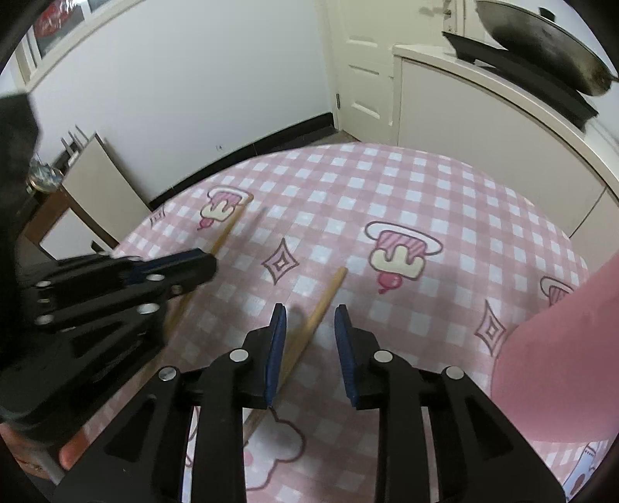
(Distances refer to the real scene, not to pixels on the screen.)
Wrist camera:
A straight line from pixel (440,194) to pixel (246,236) would be 15.5cm long.
Pixel (200,162) sits 129.8cm from the camera.
Along the camera's viewing axis, pixel (260,218) is 18.1cm out.
The camera sees pixel (266,104) at a depth of 121.3cm.
Comparing how far pixel (238,150) and pixel (460,215) are from the camera, the nearer is pixel (460,215).
From the viewpoint of this photo, pixel (246,236) is 17.5cm away.
